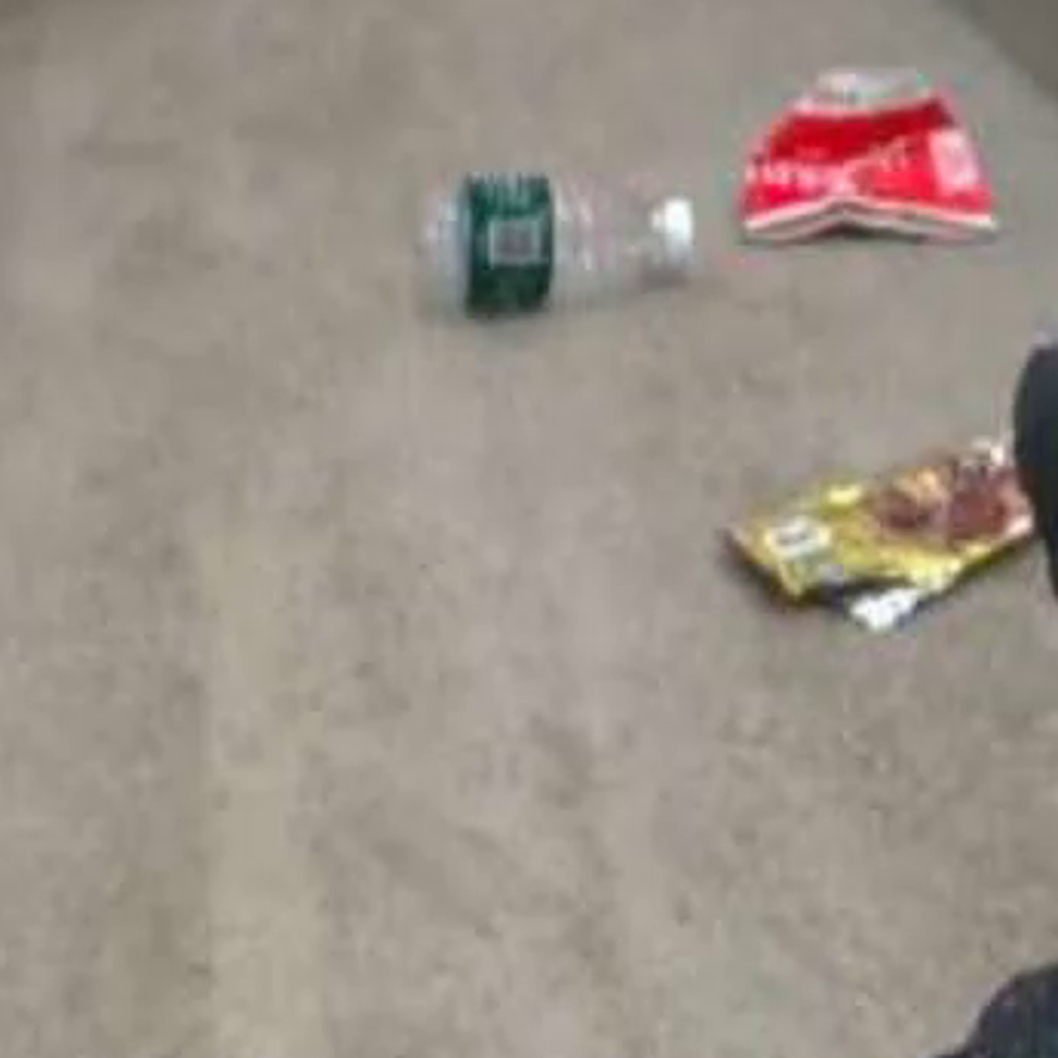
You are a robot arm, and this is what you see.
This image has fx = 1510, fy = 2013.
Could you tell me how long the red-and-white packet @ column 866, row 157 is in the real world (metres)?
About 0.156 metres, I think.

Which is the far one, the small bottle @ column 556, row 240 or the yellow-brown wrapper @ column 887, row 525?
The small bottle, I'd say.

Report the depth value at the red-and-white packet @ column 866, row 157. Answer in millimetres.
Its depth is about 1033 millimetres.

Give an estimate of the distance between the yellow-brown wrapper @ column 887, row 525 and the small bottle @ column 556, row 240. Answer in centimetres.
Looks like 26.3 centimetres.

